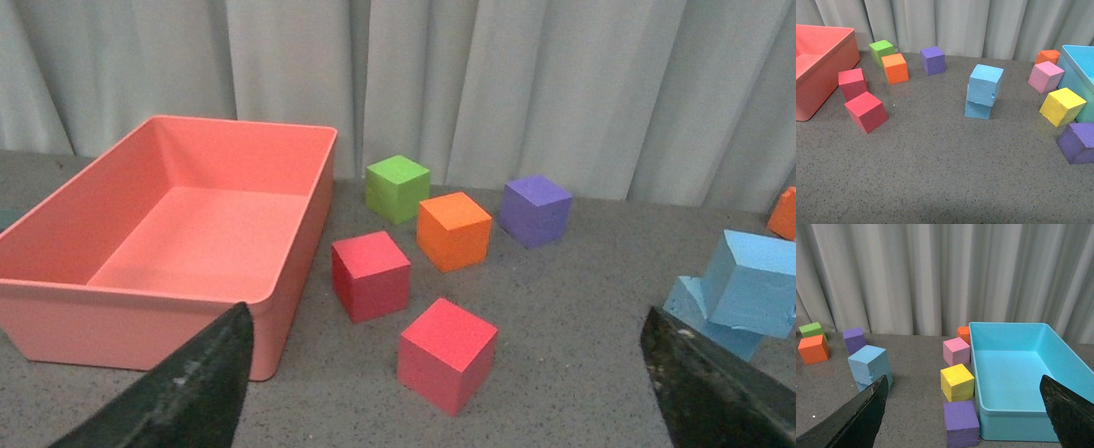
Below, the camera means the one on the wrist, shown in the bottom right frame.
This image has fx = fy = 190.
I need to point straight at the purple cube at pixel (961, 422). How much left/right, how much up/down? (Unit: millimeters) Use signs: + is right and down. [19, 218]
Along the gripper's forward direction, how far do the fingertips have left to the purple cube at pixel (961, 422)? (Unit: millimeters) 129
